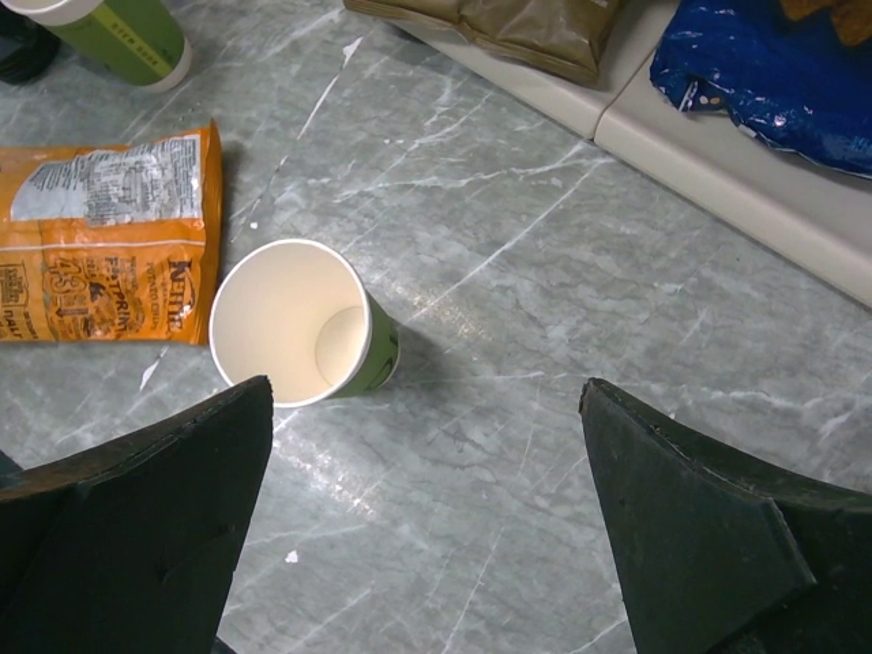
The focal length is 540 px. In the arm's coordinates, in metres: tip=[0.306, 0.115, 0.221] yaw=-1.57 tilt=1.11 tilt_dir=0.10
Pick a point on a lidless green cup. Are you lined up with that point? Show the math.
Lidless green cup: at (134, 37)
Spot straight below the gripper: (503, 422)
Error right in the image ≈ -0.272 m
Error up in the image ≈ 0.288 m
Image right, in the arm's axes = (cos(yaw), sin(yaw)) = (cos(-1.57), sin(-1.57)) = (0.001, -1.000)
Image up, in the arm's axes = (-sin(yaw), cos(yaw)) = (1.000, 0.001)
Move = error right · image right + error up · image up = -0.272 · (0.001, -1.000) + 0.288 · (1.000, 0.001) = (0.288, 0.272) m
Target = tip + move = (0.306, 0.115) + (0.288, 0.272) = (0.594, 0.387) m
Length of the move = √(0.288² + 0.272²) = 0.396 m
Lined up (within 0.02 m)? 0.396 ≥ 0.02, so no
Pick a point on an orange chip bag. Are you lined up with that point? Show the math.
Orange chip bag: at (111, 230)
Spot straight below the gripper: (503, 422)
Error right in the image ≈ -0.289 m
Error up in the image ≈ 0.140 m
Image right, in the arm's axes = (cos(yaw), sin(yaw)) = (cos(-1.57), sin(-1.57)) = (0.001, -1.000)
Image up, in the arm's axes = (-sin(yaw), cos(yaw)) = (1.000, 0.001)
Move = error right · image right + error up · image up = -0.289 · (0.001, -1.000) + 0.140 · (1.000, 0.001) = (0.140, 0.289) m
Target = tip + move = (0.306, 0.115) + (0.140, 0.289) = (0.446, 0.404) m
Length of the move = √(0.140² + 0.289²) = 0.321 m
Lined up (within 0.02 m)? 0.321 ≥ 0.02, so no
